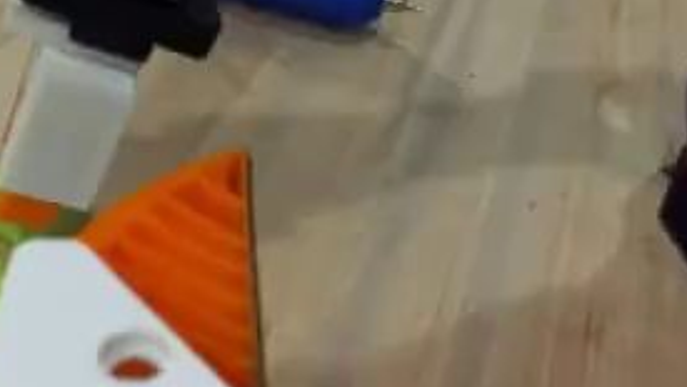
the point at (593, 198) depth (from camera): 48.2 cm
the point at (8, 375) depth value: 10.3 cm
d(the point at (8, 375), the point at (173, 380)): 1.9 cm
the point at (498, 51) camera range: 59.0 cm
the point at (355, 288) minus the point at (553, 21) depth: -23.5 cm
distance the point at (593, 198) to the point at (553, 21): 19.8 cm
